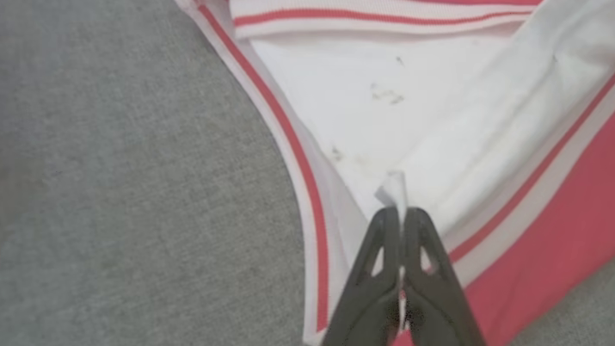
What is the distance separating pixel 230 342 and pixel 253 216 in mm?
40

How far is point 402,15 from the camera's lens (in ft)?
0.51

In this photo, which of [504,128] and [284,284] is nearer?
[504,128]

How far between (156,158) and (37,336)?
2.43 inches

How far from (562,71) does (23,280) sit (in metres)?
0.18

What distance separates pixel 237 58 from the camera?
0.17m

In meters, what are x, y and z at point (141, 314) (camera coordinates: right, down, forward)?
(-0.050, 0.043, 0.143)

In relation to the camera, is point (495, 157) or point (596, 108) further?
point (596, 108)

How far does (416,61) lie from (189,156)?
3.47 inches

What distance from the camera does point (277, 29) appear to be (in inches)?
5.94

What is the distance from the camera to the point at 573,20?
0.13 m

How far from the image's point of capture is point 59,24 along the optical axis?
176mm

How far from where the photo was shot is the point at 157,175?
15.6 cm

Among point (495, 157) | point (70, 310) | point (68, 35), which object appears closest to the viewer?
point (495, 157)

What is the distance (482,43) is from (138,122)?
130 millimetres

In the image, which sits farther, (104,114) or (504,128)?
(104,114)

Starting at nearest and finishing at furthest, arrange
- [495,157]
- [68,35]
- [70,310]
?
[495,157], [70,310], [68,35]

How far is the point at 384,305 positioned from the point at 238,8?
0.12 meters

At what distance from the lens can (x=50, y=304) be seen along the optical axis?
144 mm

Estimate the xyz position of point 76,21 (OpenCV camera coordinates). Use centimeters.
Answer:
(-8.7, -5.8, 17.6)

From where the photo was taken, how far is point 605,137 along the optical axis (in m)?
0.15

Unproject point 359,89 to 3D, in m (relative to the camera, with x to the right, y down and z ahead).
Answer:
(0.018, -0.030, 0.151)

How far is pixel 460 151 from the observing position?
0.12 meters
